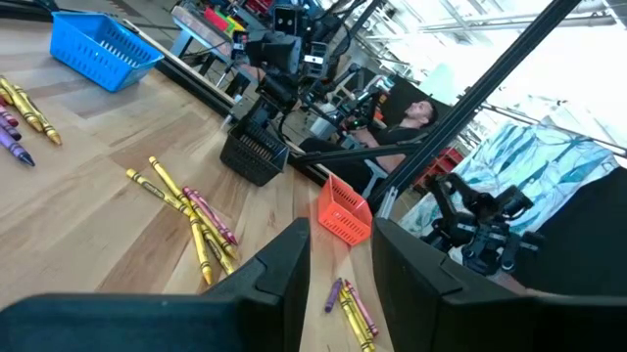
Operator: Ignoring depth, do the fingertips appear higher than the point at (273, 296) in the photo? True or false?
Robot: True
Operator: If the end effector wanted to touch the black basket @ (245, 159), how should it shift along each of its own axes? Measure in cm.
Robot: left 13.0, down 9.7, forward 41.4
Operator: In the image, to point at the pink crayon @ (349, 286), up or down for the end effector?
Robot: down
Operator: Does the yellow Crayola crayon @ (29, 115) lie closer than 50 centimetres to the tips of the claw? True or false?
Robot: True
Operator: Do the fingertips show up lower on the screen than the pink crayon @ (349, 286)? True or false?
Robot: False
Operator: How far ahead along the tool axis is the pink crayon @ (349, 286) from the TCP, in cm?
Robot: 30.2
